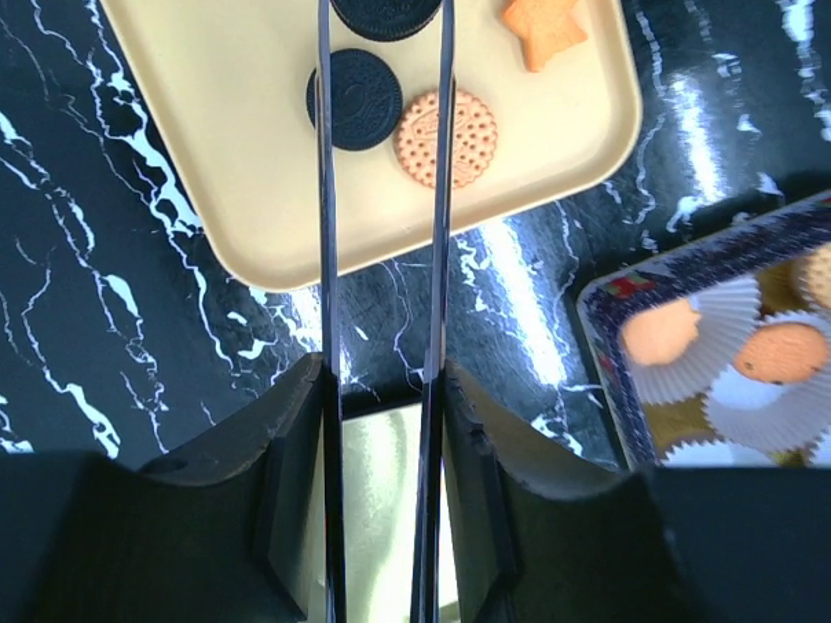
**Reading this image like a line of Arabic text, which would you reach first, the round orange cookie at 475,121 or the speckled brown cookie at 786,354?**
The speckled brown cookie

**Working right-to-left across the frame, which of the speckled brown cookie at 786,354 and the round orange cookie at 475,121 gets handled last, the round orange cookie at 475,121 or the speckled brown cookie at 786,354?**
The round orange cookie

